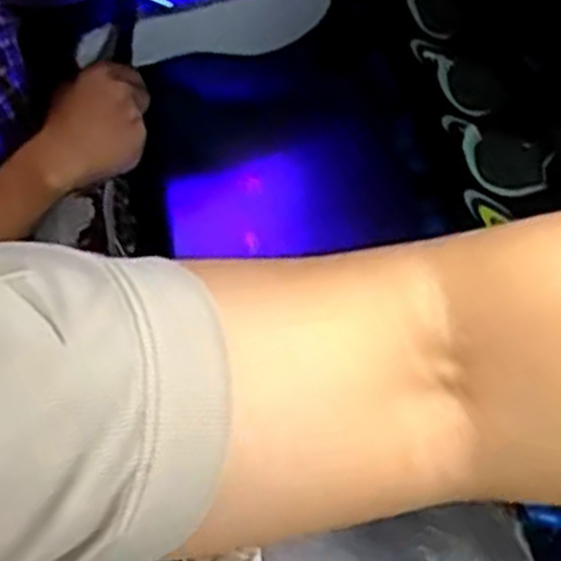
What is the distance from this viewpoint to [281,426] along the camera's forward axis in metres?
0.23

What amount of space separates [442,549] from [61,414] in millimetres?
488

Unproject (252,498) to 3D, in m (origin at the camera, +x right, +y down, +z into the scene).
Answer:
(-0.007, 0.057, 0.239)

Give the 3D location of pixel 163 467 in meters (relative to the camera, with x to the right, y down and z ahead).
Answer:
(-0.028, 0.044, 0.217)

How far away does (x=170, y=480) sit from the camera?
8.65 inches

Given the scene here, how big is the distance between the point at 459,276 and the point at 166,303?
8.8 centimetres

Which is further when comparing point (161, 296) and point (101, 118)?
point (101, 118)

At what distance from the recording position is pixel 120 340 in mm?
215

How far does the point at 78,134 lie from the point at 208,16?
215 mm

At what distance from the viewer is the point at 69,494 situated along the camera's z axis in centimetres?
20.9

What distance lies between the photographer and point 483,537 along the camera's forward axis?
63.8 cm

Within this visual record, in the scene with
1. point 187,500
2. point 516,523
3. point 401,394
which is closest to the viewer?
point 187,500

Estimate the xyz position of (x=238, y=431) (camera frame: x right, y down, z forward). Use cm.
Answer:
(-1.0, 3.8, 22.7)

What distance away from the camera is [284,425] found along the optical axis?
9.26 inches

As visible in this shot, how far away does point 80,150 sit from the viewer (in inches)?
27.64

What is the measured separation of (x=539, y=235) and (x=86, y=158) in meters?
0.51

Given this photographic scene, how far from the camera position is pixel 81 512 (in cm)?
21.3

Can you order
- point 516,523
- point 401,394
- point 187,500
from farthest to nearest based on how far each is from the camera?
point 516,523
point 401,394
point 187,500

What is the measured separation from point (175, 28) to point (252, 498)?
0.66 metres

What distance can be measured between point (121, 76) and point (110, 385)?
530 mm

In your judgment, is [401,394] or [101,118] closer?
[401,394]

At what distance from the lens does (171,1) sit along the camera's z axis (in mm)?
797
